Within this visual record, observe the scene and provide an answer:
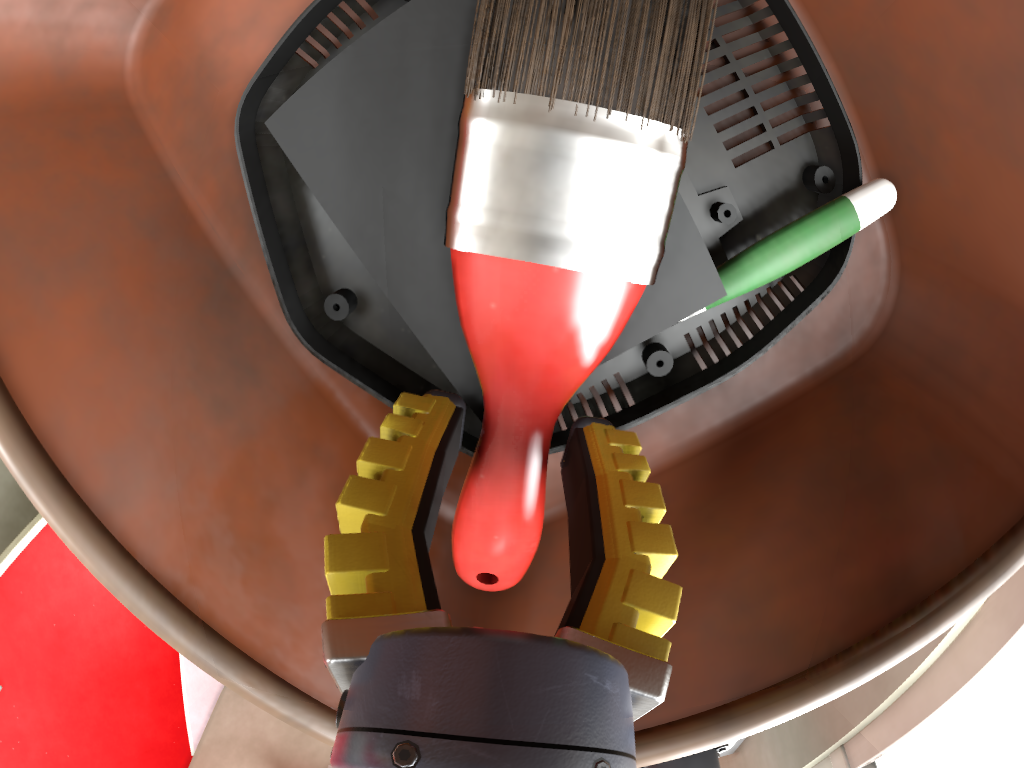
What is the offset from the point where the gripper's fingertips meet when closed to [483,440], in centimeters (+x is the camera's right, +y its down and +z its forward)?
(-0.8, -0.7, 0.3)

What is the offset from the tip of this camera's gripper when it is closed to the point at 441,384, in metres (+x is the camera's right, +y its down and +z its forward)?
(-0.030, -0.023, 0.064)

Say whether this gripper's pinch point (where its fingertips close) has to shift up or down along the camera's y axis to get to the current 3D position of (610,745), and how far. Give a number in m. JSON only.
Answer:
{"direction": "down", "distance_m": 0.026}

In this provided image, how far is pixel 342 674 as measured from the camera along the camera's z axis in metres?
0.057

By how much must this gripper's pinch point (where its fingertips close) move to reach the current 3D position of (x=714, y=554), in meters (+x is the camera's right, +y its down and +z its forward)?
(0.081, 0.046, 0.032)

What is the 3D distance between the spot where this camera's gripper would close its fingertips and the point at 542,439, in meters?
0.011

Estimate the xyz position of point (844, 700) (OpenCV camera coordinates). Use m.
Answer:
(0.331, 0.315, 0.257)

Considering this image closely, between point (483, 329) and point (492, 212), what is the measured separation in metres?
0.029

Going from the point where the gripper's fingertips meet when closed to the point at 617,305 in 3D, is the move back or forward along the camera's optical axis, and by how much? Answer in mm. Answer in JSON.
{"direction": "back", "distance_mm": 21}

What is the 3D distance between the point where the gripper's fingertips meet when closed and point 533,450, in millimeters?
7

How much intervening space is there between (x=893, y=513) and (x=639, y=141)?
0.156 m

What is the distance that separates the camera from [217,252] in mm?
161

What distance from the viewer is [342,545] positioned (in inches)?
2.94

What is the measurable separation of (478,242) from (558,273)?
0.76 inches

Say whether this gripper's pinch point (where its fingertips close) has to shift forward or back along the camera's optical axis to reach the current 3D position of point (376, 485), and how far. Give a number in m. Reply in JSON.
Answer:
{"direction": "back", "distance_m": 0.031}

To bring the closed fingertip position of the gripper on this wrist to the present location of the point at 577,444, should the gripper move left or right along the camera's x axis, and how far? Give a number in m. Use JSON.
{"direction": "right", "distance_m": 0.018}

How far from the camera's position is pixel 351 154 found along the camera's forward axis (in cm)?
9.8

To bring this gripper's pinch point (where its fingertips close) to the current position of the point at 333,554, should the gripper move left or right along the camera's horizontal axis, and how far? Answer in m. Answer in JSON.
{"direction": "left", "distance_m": 0.034}

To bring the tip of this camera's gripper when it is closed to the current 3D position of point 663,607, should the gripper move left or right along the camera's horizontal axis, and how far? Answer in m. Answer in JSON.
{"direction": "right", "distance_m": 0.030}

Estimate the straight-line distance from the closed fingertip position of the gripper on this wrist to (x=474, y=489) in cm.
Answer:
1.9
